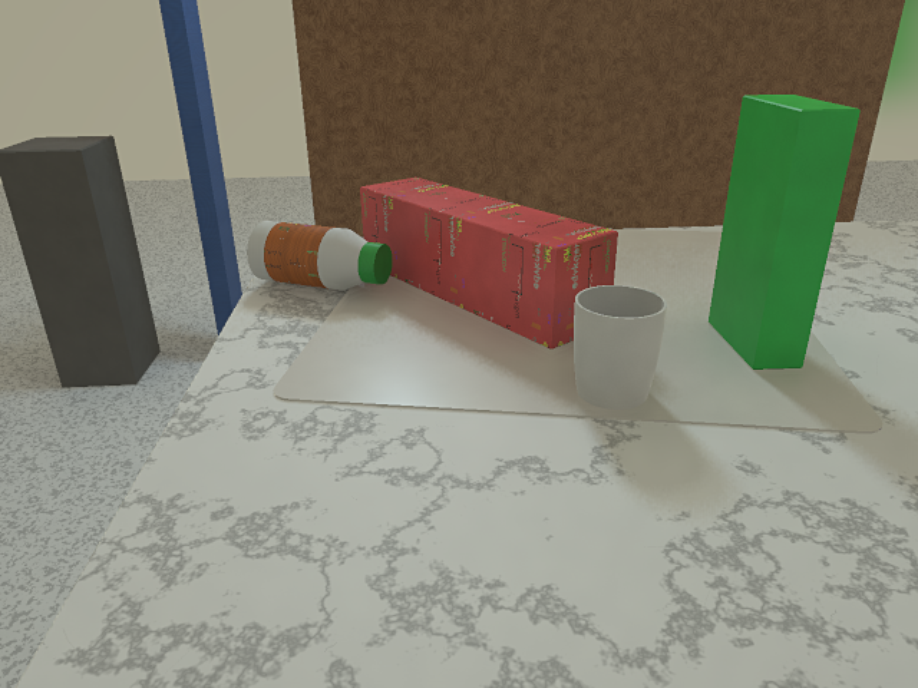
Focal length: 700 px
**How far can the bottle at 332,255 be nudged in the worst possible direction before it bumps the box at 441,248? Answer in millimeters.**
about 12 mm

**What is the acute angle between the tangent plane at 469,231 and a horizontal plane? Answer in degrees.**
about 89°

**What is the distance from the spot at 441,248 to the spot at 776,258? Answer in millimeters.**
about 218 mm

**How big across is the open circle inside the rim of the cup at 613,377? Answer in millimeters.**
about 44 mm

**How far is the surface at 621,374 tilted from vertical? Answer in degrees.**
about 5°

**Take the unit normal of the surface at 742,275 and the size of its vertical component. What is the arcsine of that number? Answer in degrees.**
about 0°

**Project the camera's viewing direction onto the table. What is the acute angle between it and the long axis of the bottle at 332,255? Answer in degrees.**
about 68°

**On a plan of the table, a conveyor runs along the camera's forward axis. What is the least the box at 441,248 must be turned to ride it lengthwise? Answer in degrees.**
about 39°

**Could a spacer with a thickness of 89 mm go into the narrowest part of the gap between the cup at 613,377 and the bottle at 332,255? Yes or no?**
yes

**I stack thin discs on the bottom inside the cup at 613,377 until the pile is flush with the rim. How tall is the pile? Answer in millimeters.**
about 48 mm

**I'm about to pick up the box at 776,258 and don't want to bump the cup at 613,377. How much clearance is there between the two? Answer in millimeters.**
about 66 mm

